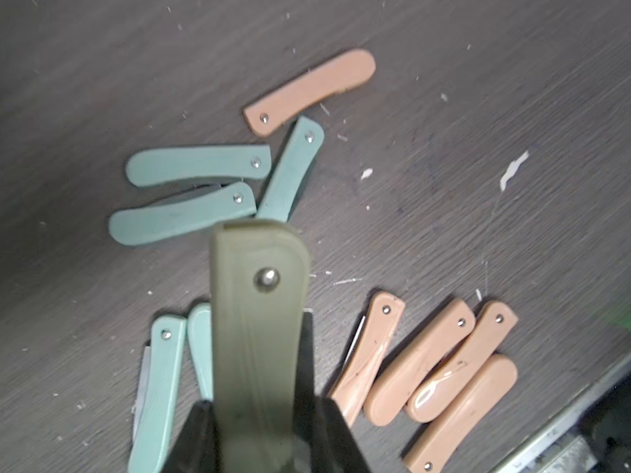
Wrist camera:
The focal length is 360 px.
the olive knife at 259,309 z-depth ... 8 cm
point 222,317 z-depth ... 8 cm
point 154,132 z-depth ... 24 cm
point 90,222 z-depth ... 23 cm
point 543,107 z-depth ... 31 cm
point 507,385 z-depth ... 28 cm
